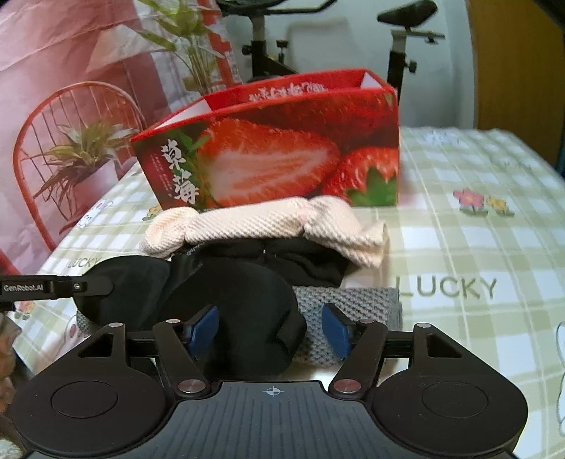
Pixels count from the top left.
Input: The black eye mask at 243,296: less than 0.2 m from camera?
Output: Yes.
Input: So how far away from us is the red strawberry box at 275,155 in this picture (m)?
Output: 0.254
Input: I'd like to know the distance between pixel 125,84 and the red printed backdrop at 70,106. (Unit: m)
Output: 0.181
Input: Report the depth value at pixel 120,62. (Unit: m)
Output: 0.510
Input: What distance is the cream knitted cloth at 268,226 from the camera at (m)?
Output: 0.217
Input: Estimate the camera's range to the red printed backdrop at 70,106. (Unit: m)
Output: 0.438
Input: If you measured straight from the black eye mask at 243,296 to the red strawberry box at 275,155 with a ruler, what would you get (m)?
Output: 0.160
